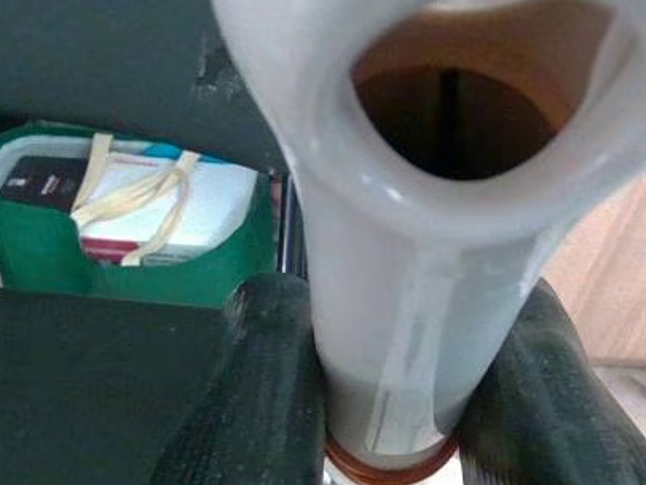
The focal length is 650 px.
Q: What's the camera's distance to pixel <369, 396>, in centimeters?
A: 7.3
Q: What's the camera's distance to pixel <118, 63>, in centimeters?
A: 34.2
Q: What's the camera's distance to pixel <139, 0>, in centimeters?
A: 32.8
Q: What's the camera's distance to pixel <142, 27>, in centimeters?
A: 33.3
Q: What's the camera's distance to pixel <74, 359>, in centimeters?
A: 46.5
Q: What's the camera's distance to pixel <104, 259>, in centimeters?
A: 78.1
